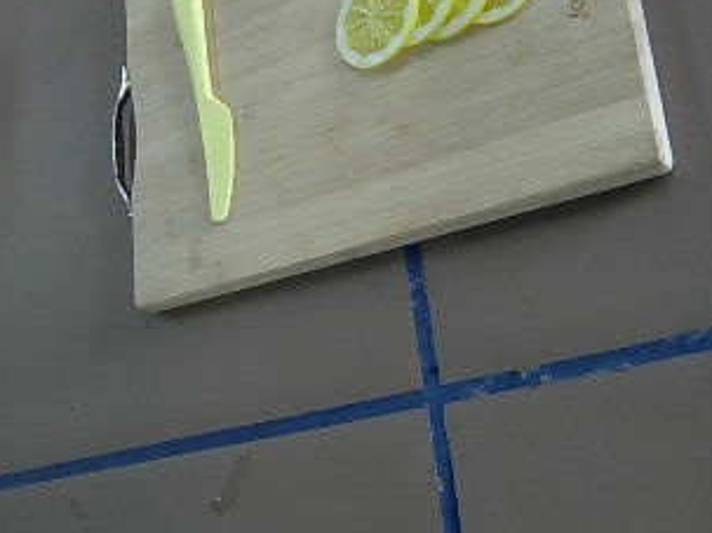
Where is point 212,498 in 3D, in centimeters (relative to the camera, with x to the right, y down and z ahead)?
(-8.3, 13.4, 62.7)

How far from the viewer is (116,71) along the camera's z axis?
0.745m

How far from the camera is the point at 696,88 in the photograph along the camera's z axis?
0.527 m

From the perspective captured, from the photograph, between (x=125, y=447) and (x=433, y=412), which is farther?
(x=125, y=447)

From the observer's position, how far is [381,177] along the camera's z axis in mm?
592

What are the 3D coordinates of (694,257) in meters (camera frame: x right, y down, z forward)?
(0.155, -0.005, 0.512)

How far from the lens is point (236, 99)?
658mm

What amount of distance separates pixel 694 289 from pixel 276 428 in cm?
24.0

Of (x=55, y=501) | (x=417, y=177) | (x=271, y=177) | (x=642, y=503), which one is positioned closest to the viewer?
(x=642, y=503)

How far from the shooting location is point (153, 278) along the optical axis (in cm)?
66.5

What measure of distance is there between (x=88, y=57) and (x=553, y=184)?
1.256ft

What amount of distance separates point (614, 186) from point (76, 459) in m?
0.379

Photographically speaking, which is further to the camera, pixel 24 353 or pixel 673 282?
pixel 24 353

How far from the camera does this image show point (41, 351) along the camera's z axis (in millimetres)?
729

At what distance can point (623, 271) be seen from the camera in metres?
0.528

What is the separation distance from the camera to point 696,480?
0.492 m

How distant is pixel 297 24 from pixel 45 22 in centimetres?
25.3

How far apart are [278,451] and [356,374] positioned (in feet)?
0.213

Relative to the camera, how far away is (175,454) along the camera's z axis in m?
0.649

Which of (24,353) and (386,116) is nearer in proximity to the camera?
(386,116)

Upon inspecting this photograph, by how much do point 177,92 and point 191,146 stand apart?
0.138 ft

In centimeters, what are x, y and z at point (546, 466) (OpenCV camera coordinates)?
(9.0, 9.5, 52.9)

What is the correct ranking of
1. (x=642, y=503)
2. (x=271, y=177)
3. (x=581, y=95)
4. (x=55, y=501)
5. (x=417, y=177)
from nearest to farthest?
1. (x=642, y=503)
2. (x=581, y=95)
3. (x=417, y=177)
4. (x=271, y=177)
5. (x=55, y=501)
